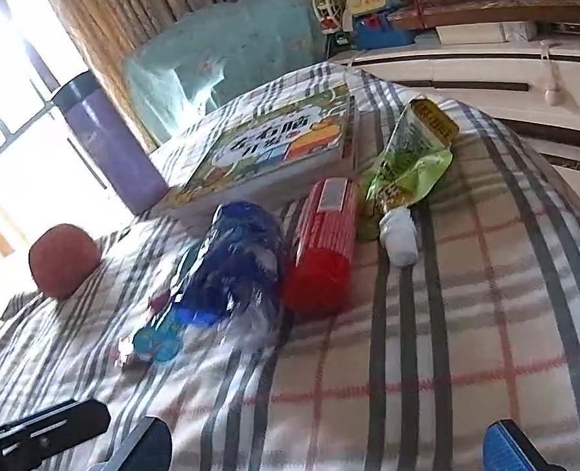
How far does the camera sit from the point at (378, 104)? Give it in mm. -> 394
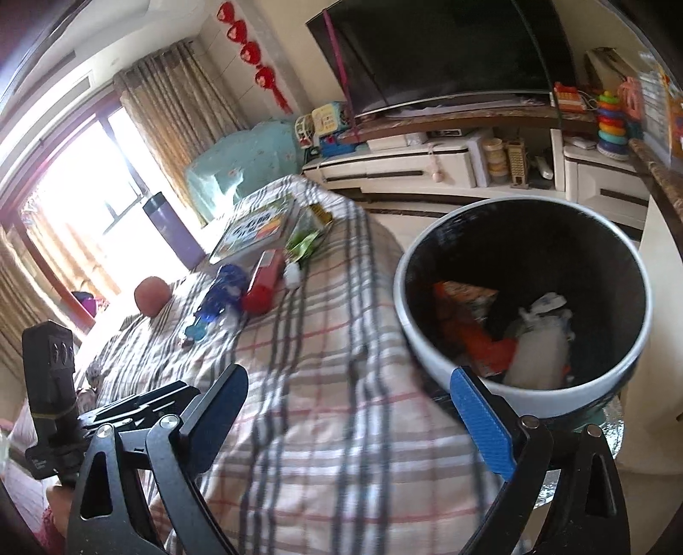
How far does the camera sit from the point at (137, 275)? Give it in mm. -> 2407
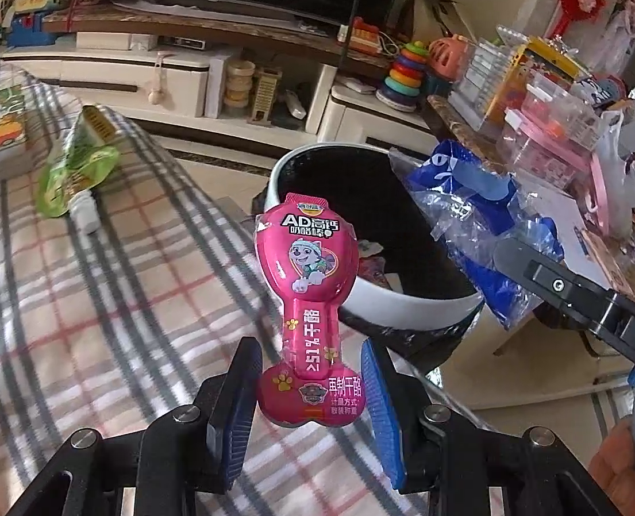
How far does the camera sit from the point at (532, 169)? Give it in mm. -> 631
